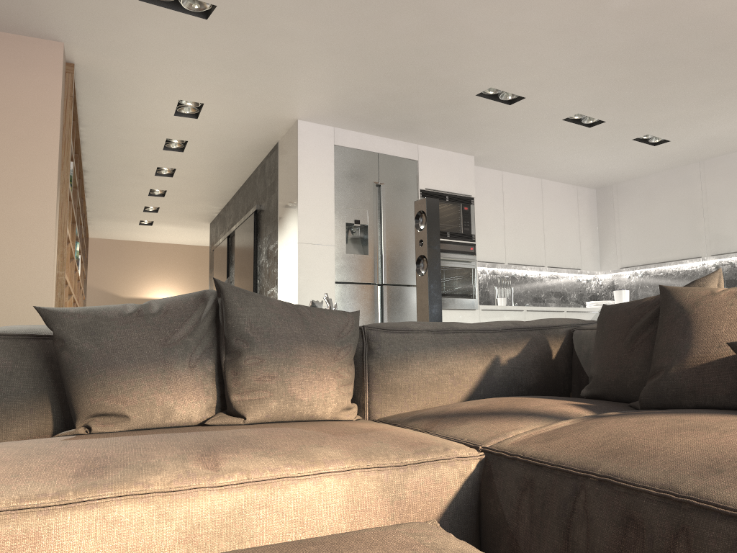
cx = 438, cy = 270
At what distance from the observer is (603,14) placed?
3.69 m

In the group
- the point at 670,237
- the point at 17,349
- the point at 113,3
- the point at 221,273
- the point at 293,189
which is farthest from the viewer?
the point at 221,273

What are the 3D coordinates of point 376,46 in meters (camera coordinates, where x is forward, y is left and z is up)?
(4.01, 0.39, 1.41)

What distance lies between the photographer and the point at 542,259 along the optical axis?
7161mm

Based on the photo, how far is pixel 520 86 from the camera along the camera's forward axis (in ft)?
15.3

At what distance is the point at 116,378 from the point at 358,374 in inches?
29.9

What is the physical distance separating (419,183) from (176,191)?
3.27 meters

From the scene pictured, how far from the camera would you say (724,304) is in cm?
159

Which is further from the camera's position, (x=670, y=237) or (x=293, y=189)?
(x=670, y=237)

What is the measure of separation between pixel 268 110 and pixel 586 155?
3.19 metres

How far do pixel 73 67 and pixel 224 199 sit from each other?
3796 millimetres

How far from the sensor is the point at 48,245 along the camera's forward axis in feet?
12.1

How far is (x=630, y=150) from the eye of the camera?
633 centimetres

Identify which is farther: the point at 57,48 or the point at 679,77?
the point at 679,77

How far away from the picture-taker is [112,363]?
4.97 feet

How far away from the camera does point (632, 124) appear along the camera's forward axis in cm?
557

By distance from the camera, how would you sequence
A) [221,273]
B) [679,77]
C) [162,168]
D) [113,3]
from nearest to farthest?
[113,3]
[679,77]
[162,168]
[221,273]

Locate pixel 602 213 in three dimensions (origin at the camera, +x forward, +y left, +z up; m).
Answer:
(7.78, -2.02, 0.70)

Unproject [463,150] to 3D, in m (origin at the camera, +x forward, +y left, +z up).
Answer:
(6.19, -0.25, 1.17)

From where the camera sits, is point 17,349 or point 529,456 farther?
point 17,349

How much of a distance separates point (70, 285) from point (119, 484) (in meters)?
4.79

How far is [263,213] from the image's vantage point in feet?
20.3

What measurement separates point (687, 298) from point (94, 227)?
9630 millimetres
